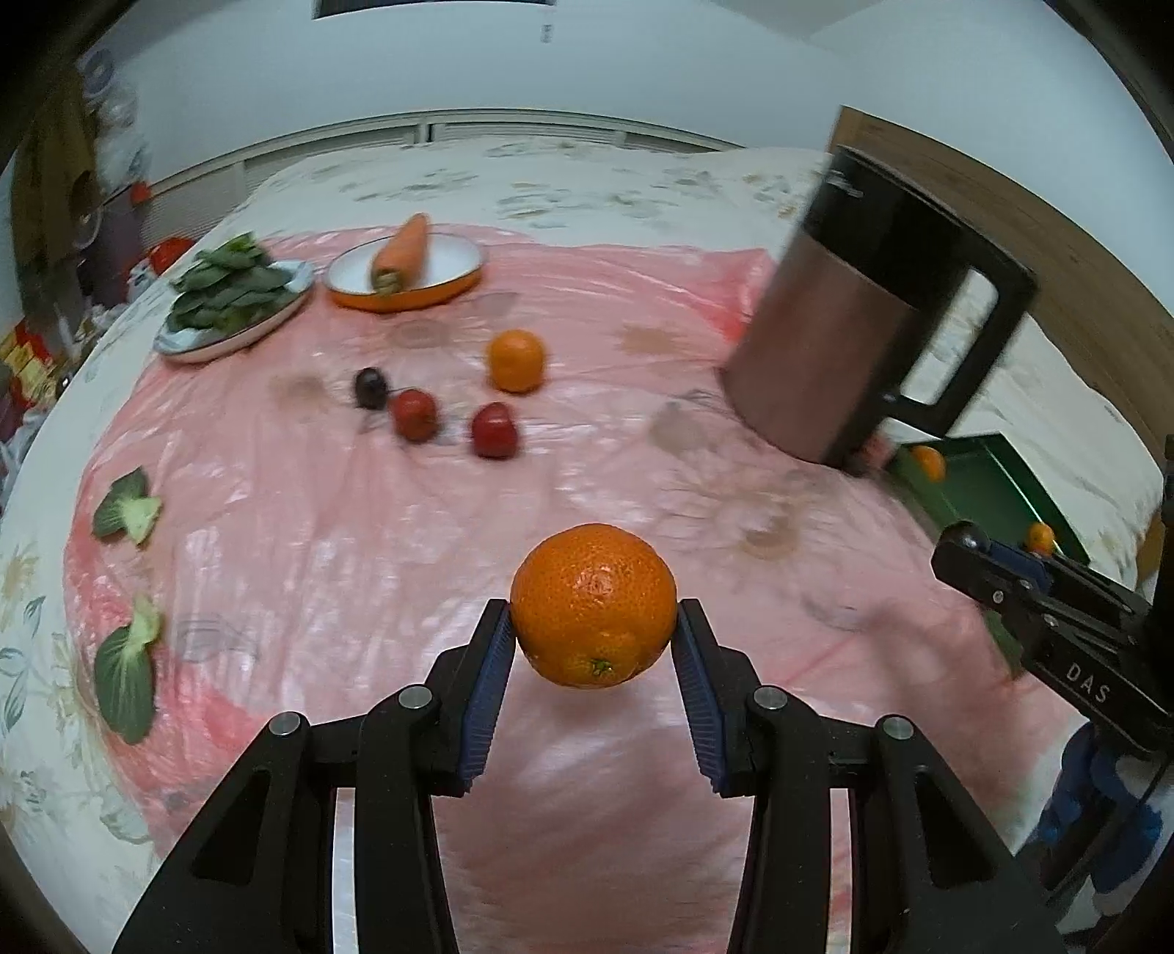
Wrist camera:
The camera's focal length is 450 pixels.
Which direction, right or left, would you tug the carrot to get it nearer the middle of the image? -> Right.
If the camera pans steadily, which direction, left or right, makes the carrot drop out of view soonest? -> Right.
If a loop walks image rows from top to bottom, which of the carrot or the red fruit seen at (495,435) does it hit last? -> The red fruit.
